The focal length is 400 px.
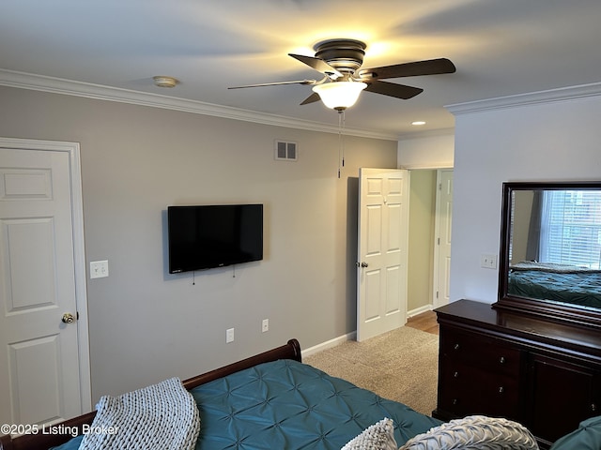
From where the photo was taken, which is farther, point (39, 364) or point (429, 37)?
point (39, 364)

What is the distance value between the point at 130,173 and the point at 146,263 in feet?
2.29

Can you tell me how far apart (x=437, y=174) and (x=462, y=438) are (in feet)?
16.1

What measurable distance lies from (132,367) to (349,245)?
103 inches

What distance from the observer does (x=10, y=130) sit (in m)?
2.47

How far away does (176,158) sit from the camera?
3.20 m

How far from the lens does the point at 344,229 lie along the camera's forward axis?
181 inches

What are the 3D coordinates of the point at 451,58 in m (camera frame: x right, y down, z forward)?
(0.78, -0.87, 2.07)

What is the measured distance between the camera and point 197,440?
172cm

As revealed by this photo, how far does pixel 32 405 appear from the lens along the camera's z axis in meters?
2.65

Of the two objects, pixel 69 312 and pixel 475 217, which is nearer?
pixel 69 312

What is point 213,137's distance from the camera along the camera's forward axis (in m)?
3.41

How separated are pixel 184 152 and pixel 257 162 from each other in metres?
0.73

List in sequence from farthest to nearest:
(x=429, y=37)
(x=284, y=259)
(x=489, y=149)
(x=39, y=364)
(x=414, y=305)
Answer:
(x=414, y=305) > (x=284, y=259) > (x=489, y=149) > (x=39, y=364) > (x=429, y=37)

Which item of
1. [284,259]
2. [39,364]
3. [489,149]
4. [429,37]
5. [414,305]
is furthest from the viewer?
[414,305]

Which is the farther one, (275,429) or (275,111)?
(275,111)

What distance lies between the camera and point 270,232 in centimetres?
388

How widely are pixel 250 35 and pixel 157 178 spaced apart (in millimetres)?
1691

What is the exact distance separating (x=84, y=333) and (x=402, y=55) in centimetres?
274

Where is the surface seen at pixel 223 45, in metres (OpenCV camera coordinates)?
(-0.37, -0.85, 1.88)

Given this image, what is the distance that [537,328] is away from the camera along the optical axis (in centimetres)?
266

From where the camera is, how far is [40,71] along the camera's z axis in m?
2.37

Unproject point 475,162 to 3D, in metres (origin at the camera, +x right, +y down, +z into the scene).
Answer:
(1.44, -0.51, 3.26)
